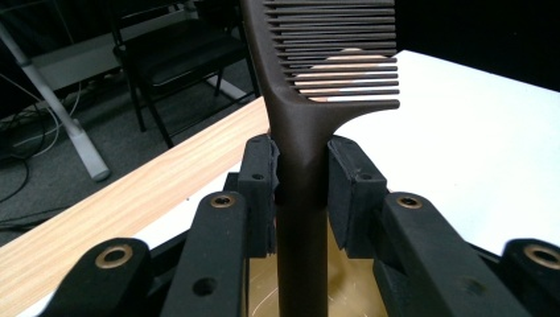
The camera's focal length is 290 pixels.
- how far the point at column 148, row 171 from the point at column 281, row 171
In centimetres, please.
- approx. 26.9 cm
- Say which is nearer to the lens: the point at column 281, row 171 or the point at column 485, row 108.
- the point at column 281, row 171
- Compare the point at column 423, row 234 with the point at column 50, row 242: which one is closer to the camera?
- the point at column 423, row 234
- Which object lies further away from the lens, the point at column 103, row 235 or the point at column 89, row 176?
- the point at column 89, row 176
